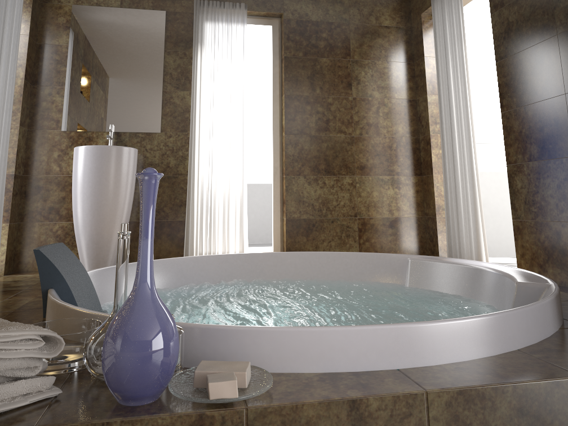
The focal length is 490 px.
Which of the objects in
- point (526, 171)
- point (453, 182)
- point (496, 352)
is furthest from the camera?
point (453, 182)

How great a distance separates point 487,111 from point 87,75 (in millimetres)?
3401

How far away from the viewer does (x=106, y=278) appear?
2.16 metres

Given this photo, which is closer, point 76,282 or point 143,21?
point 76,282

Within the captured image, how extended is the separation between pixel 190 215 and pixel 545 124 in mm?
2641

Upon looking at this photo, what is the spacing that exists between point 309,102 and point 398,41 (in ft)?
3.56

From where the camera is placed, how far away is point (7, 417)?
0.90m

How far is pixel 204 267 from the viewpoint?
2646 mm

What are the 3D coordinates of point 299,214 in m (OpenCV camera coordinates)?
(0.13, 0.01, 4.24)

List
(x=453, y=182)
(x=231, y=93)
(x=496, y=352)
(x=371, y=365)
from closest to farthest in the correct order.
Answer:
(x=371, y=365), (x=496, y=352), (x=453, y=182), (x=231, y=93)

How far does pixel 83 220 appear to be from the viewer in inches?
139

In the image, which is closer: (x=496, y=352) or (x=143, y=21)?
(x=496, y=352)

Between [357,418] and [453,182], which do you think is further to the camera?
[453,182]

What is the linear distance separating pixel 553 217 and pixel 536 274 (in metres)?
1.27

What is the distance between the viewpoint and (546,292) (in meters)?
1.65

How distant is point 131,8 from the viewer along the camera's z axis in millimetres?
3912

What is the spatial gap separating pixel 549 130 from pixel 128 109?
3076mm

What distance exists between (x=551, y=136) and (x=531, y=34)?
0.66 metres

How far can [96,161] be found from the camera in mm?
3479

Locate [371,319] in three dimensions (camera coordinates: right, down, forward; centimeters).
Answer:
(30, 35, 178)

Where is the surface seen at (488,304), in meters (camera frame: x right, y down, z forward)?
(0.80, 0.34, 2.03)

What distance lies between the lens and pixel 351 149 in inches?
170

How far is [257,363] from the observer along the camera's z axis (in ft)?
3.64
